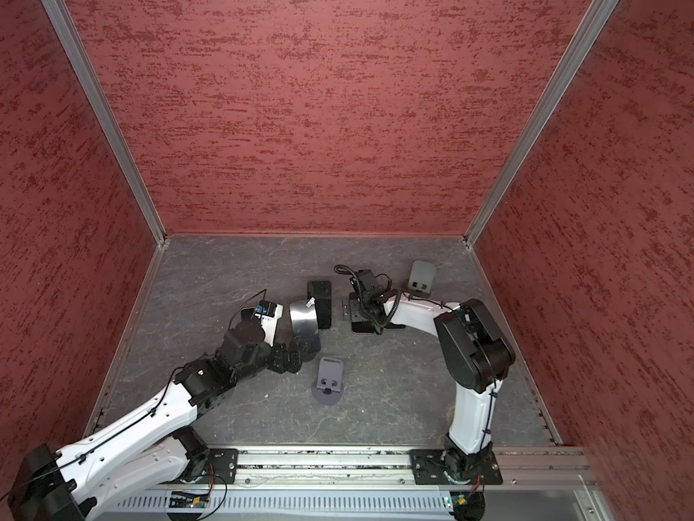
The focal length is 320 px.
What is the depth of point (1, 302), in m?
0.61
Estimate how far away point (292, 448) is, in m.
0.79
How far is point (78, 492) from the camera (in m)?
0.41
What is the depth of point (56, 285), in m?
0.74
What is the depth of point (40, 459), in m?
0.42
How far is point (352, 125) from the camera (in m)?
0.92
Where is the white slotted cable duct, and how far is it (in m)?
(151, 503), 0.716 m
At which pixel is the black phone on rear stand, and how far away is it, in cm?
(322, 291), 94.0 cm
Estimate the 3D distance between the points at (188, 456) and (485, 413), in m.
0.57
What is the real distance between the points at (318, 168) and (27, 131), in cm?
71.4
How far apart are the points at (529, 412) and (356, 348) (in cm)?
46.9
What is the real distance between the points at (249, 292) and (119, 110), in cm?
64.0
